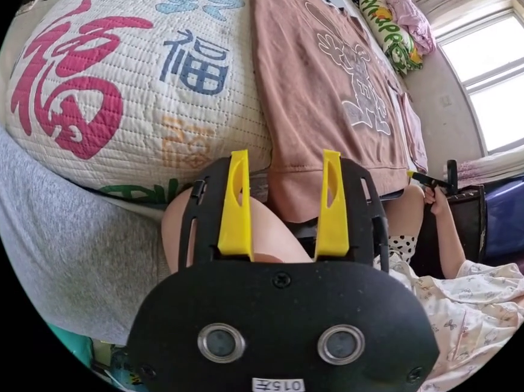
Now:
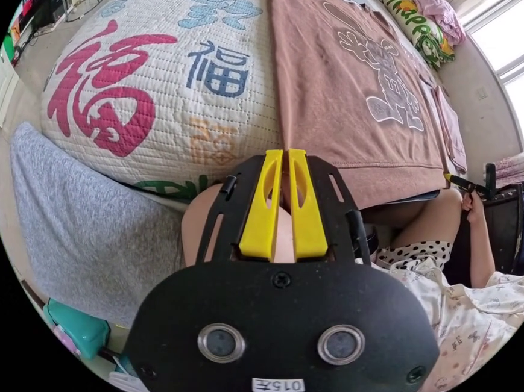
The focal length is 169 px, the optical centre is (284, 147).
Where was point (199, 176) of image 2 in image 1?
[169, 179]
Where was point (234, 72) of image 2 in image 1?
[213, 67]
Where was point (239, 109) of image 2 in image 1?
[217, 108]
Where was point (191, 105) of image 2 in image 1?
[164, 101]
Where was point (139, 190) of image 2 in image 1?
[105, 195]
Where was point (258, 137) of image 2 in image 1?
[236, 140]
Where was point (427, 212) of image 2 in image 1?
[390, 209]
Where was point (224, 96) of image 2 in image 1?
[201, 93]
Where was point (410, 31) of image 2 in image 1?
[382, 38]
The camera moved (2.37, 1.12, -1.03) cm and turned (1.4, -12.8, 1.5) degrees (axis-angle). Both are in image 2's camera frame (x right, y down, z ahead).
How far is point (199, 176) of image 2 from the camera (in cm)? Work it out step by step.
In image 1: (169, 179)
Lens distortion: too large to triangulate
Depth by eye ≈ 26.5 cm
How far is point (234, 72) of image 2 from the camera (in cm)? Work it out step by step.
In image 1: (213, 67)
Lens distortion: too large to triangulate
Depth by eye ≈ 23.9 cm
